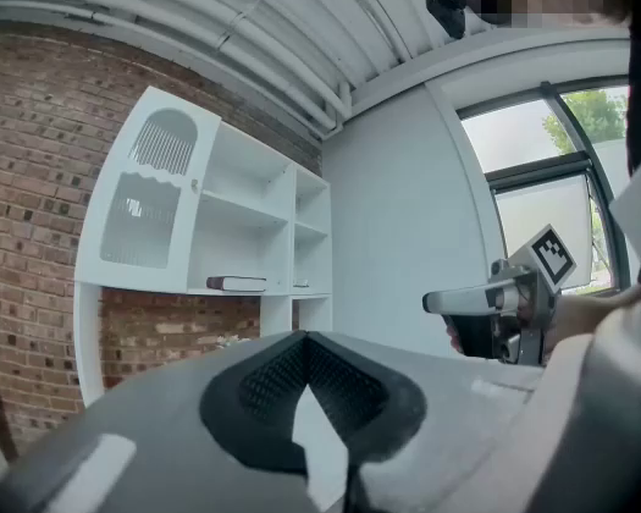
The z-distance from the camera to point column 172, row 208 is 41.8 centimetres.
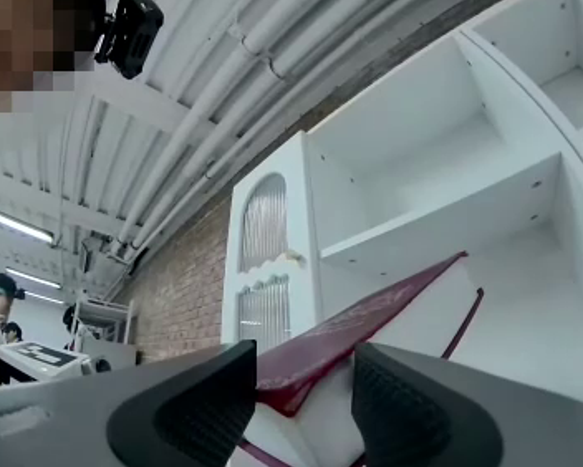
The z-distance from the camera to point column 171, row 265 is 213.5 centimetres.
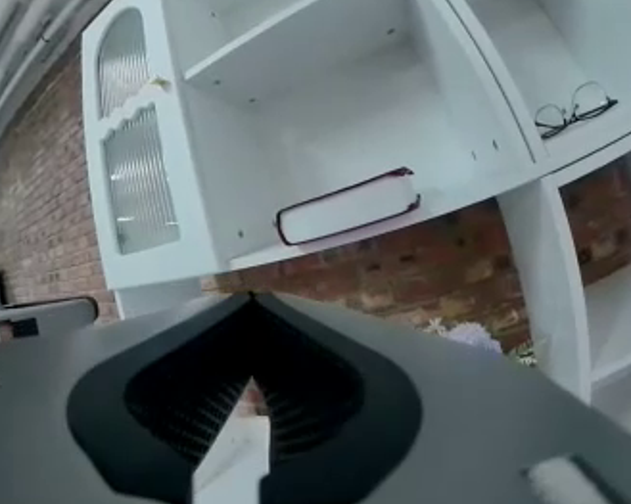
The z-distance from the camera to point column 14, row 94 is 110.7 centimetres.
